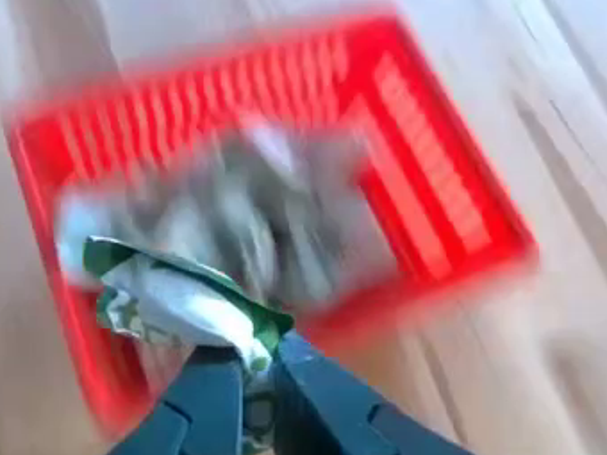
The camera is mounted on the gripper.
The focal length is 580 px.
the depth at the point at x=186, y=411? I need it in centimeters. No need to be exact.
7
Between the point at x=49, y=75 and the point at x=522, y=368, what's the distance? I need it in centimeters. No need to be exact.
24
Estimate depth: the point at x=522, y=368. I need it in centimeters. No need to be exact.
25
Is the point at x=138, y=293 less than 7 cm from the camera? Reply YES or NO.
NO
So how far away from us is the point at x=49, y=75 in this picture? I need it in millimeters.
255
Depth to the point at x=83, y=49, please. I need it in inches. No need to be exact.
10
